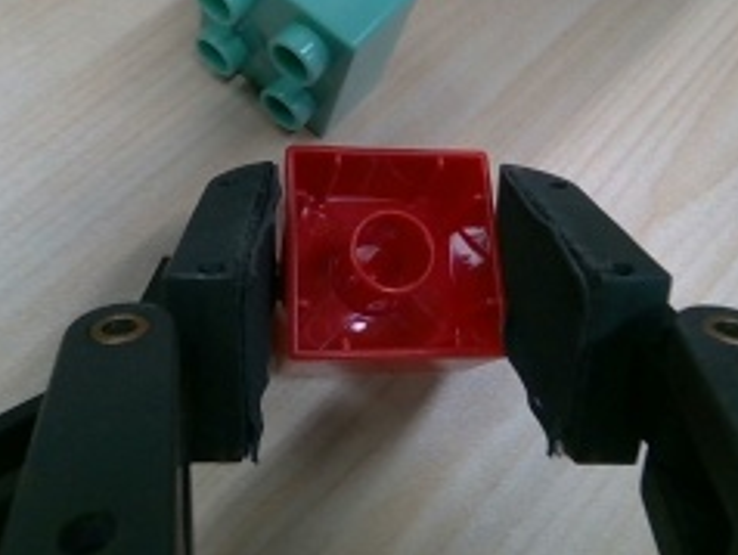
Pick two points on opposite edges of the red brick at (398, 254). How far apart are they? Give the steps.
True size ≈ 2.9 cm
Edges: (283, 254), (497, 254)
Size in the image = 497 - 283 = 214 px
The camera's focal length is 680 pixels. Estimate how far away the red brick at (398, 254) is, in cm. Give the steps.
Distance = focal length * true size / size in the image = 680 * 2.9 / 214 = 9.2 cm
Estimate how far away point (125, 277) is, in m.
0.113
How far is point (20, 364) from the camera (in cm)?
10.5
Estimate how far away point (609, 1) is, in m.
0.152
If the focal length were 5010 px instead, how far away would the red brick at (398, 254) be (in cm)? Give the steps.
Distance = focal length * true size / size in the image = 5010 * 2.9 / 214 = 67.9 cm
